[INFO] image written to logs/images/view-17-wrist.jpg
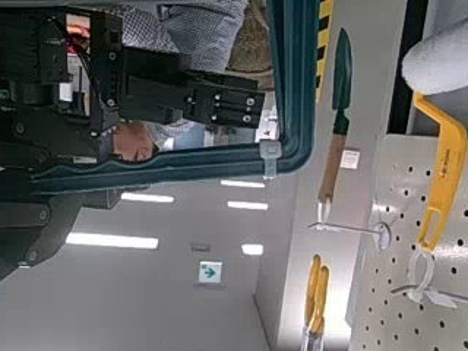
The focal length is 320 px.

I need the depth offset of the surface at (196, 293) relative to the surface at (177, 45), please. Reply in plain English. Roughly 1.84m.
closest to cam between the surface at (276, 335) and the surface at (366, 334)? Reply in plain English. The surface at (366, 334) sits closer.
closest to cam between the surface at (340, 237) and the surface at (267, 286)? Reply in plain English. The closer one is the surface at (340, 237).
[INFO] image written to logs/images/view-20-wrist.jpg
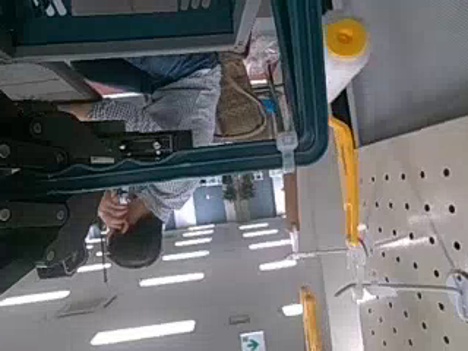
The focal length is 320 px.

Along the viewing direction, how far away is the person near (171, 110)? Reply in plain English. Maybe 1.20m.
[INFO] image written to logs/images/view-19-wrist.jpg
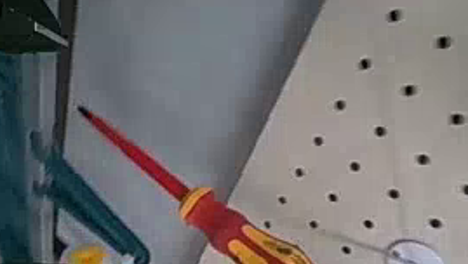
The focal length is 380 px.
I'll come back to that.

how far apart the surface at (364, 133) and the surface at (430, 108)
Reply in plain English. Approximately 0.04m.
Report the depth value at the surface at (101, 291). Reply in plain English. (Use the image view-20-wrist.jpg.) Somewhere near 3.97m.
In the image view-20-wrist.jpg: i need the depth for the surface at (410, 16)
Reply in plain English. I'd say 0.31m.
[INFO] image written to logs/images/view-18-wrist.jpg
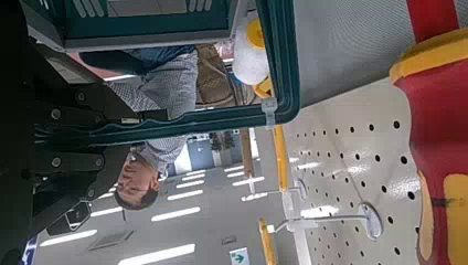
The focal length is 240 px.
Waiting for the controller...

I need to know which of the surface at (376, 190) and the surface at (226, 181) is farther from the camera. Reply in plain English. The surface at (226, 181) is further.
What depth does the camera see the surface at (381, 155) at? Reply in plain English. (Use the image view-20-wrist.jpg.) Around 0.34m.
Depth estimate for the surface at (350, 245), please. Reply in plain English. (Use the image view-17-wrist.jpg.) Estimated at 2.03m.
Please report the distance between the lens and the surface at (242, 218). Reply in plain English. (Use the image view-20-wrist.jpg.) About 4.38m from the camera.
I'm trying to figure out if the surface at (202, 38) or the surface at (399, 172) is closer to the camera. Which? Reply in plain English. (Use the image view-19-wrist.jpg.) The surface at (399, 172) is closer.
